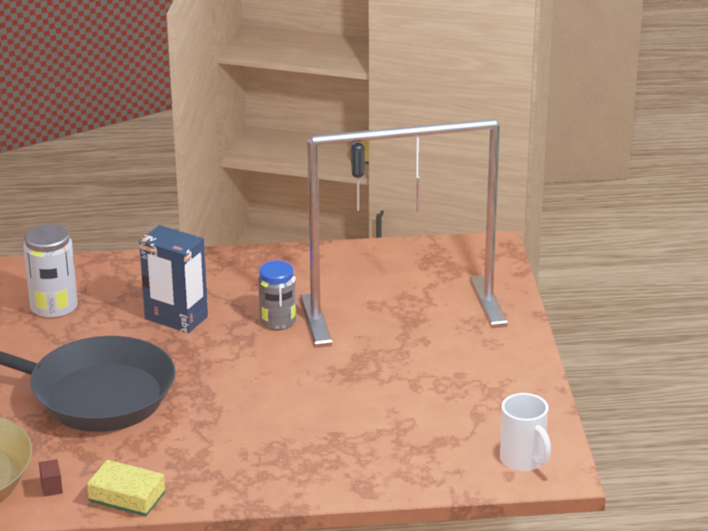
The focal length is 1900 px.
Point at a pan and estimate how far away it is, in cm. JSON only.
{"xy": [99, 381], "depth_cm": 320.4}
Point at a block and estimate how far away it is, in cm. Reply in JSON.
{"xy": [50, 477], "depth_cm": 293.0}
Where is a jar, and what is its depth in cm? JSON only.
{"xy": [276, 295], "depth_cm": 329.9}
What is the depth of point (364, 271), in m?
3.509
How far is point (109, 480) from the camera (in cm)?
292.1
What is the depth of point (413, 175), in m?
3.915
